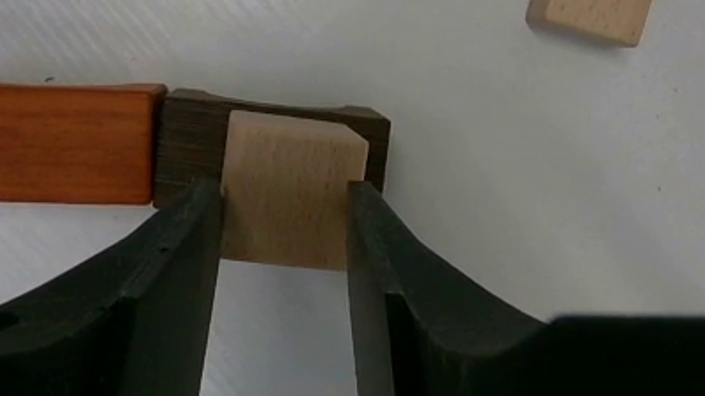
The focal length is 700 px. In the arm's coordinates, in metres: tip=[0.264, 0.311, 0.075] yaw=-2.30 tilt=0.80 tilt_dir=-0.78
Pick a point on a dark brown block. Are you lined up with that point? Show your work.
Dark brown block: pixel (196, 116)
Going straight down, the gripper lands at: (281, 195)
Offset right in the image ≈ -0.022 m
Offset up in the image ≈ 0.014 m
Image right, in the arm's axes = (cos(yaw), sin(yaw)) = (cos(-2.30), sin(-2.30)) = (-0.666, -0.746)
Image up, in the arm's axes = (-sin(yaw), cos(yaw)) = (0.746, -0.666)
Move = offset right × image right + offset up × image up = -0.022 × (-0.666, -0.746) + 0.014 × (0.746, -0.666) = (0.025, 0.007) m
Target = tip + move = (0.264, 0.311) + (0.025, 0.007) = (0.289, 0.318) m
Distance to move = √(0.025² + 0.007²) = 0.026 m
Lined up (within 0.02 m)? 0.026 ≥ 0.02, so no
